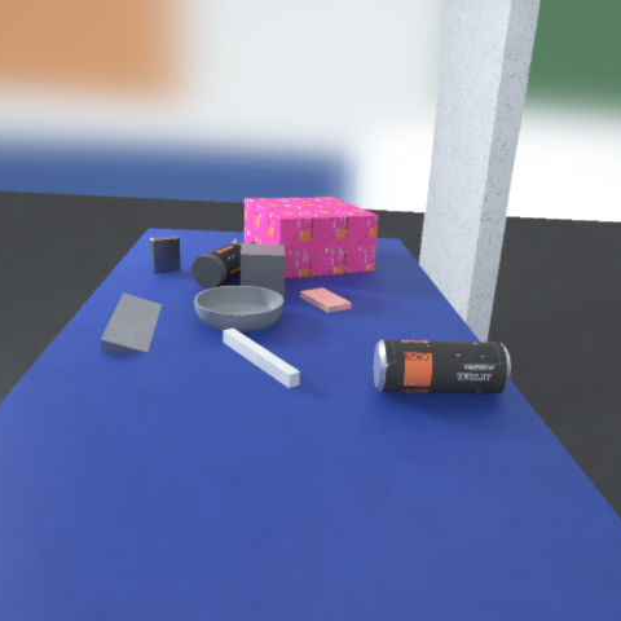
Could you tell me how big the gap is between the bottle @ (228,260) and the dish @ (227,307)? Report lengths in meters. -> 0.055 meters
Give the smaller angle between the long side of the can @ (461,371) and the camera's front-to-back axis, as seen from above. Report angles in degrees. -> 87°
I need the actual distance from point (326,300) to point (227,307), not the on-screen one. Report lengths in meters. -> 0.137 meters
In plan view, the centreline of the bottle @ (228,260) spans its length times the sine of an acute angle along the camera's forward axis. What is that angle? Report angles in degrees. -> 68°
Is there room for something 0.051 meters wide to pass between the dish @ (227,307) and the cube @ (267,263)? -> no
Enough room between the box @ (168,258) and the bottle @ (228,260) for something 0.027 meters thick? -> yes
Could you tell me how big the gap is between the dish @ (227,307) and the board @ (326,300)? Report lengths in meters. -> 0.062 meters
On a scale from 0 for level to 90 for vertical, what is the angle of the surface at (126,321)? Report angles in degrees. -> 19°
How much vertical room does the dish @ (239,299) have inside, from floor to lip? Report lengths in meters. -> 0.022 meters
